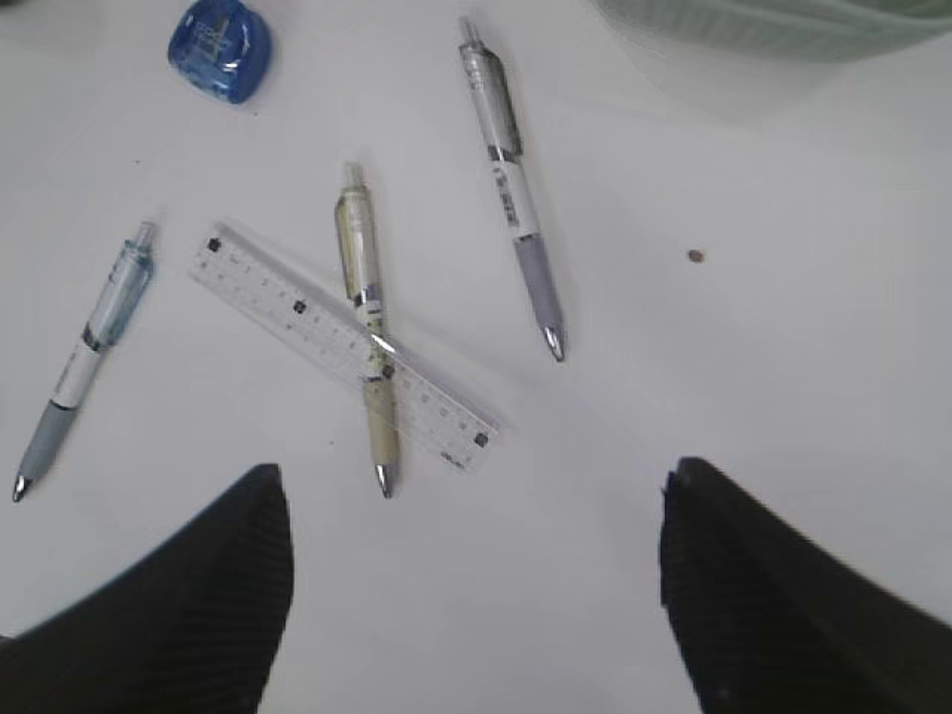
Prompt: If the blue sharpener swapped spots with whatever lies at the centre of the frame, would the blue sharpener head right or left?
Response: Right.

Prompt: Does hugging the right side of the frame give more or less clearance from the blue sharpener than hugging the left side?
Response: More.

